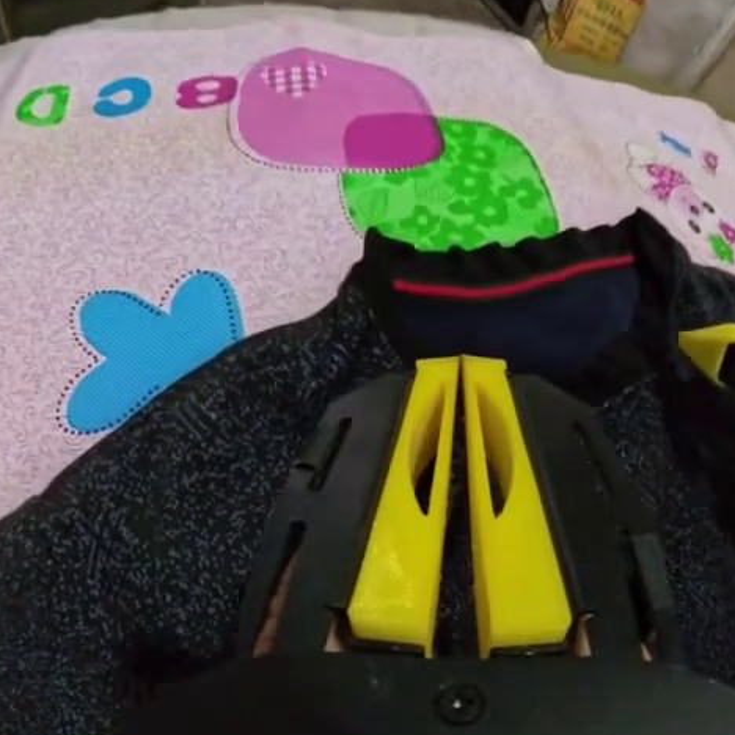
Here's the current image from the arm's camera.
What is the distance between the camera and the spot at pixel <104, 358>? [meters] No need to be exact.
0.21 m.
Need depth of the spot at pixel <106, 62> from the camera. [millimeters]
294 mm.
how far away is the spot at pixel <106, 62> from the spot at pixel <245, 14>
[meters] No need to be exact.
0.14 m.
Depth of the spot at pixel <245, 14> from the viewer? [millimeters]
340 mm.
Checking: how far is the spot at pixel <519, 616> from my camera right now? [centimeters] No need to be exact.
6 cm.
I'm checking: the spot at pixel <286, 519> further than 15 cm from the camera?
Nope.
